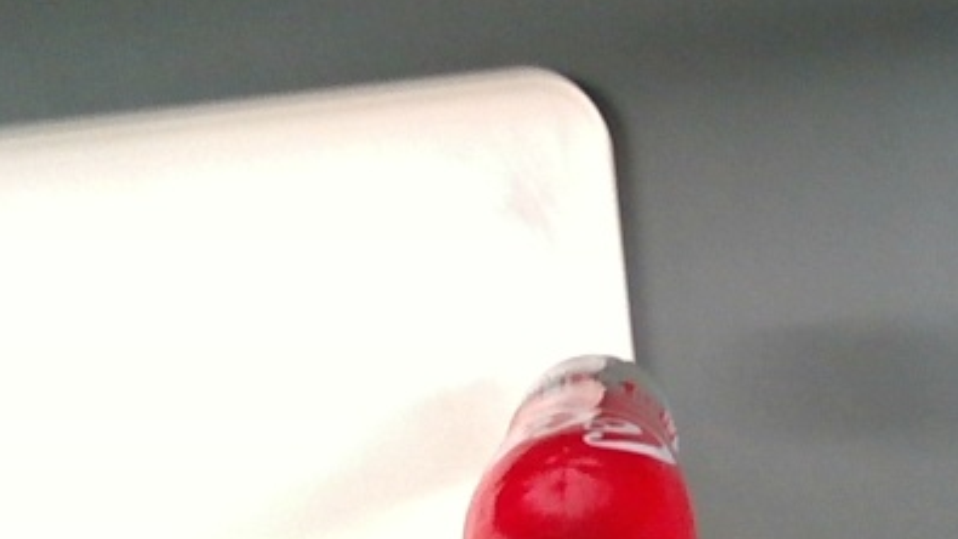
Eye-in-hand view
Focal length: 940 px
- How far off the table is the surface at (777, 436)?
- 0.000 meters.
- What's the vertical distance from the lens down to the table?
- 0.436 meters.
